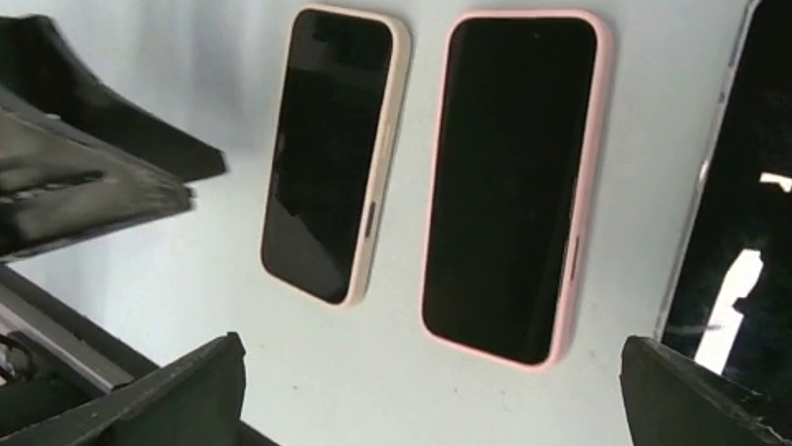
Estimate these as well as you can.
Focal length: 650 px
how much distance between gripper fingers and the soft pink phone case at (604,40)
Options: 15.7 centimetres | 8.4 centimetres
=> 15.7 centimetres
